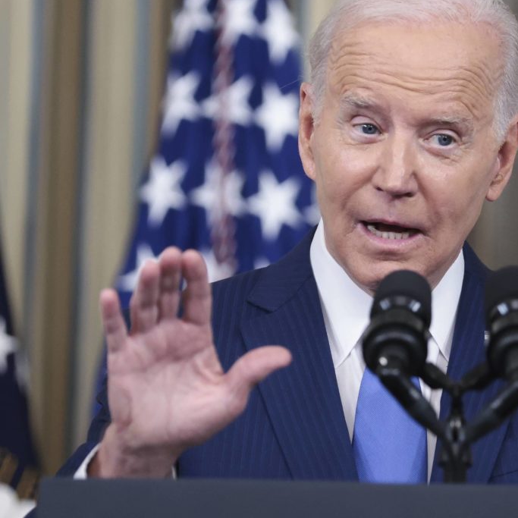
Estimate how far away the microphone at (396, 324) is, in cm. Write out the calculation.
Edge pixels: (404, 270), (391, 374)
Real span across the line of sight ≈ 7.8 cm
Span in pixels = √((404 − 391)² + (374 − 270)²) = 105 px
Focal length ≈ 6380 px
Depth = focal length × real span ÷ span in pixels = 6380 × 7.8 ÷ 105 = 473.9 cm
